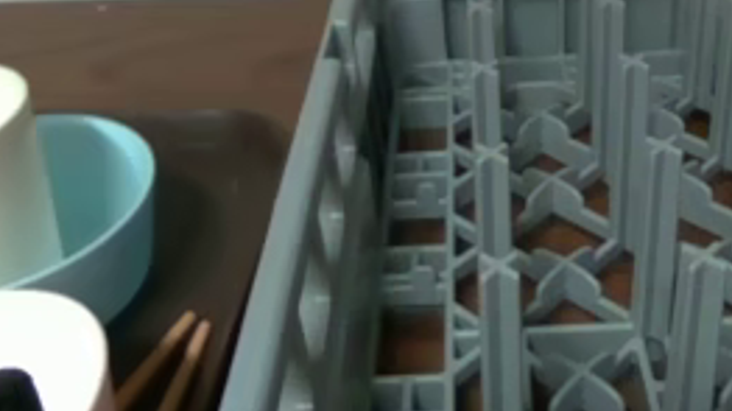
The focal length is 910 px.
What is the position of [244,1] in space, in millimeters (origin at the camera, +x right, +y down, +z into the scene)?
(-79, -136, 605)

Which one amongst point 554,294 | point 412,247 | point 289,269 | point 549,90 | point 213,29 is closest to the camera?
point 289,269

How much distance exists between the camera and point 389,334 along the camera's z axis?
326mm

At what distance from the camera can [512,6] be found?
441mm

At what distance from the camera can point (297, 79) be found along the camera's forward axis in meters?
0.511

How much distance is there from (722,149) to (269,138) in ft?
0.696

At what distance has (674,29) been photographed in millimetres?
423

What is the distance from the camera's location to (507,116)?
0.424m

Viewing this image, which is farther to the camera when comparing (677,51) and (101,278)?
(677,51)

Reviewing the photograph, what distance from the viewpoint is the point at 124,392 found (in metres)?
0.330

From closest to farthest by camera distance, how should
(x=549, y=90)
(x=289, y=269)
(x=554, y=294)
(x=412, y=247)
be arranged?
(x=289, y=269) → (x=554, y=294) → (x=412, y=247) → (x=549, y=90)

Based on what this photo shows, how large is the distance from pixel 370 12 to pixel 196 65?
172mm

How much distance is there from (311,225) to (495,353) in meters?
0.088

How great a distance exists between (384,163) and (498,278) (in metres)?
0.098

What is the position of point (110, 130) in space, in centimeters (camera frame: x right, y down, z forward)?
(-10.4, -3.2, 38.8)

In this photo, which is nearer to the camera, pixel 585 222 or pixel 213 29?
pixel 585 222

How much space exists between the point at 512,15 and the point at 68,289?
0.791 ft

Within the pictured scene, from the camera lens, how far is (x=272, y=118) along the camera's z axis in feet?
1.561

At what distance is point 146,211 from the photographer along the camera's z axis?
36.4cm

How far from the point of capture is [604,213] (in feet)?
1.214

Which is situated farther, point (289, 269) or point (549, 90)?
point (549, 90)

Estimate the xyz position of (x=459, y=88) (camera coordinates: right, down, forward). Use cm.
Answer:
(4.7, -5.8, 44.5)

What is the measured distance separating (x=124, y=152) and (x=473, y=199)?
14.4 cm
